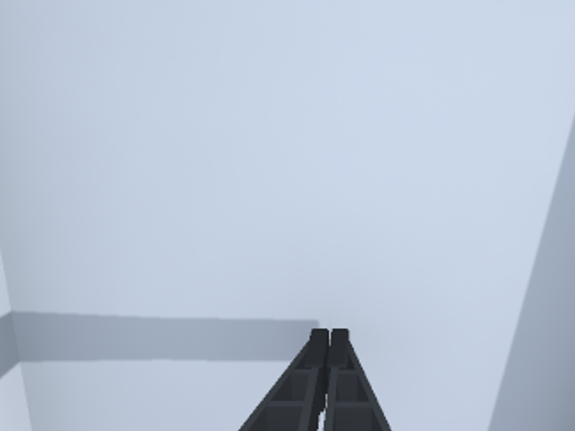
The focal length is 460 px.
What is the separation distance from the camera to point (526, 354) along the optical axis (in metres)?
0.14

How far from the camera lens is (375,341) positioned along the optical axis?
14.4cm

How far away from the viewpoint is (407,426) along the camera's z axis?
151 millimetres

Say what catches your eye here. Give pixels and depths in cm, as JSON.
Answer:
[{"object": "tray", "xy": [326, 156], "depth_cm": 13.2}]

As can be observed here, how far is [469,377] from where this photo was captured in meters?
0.14

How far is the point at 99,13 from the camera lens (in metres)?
0.13

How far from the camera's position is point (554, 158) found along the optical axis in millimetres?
122
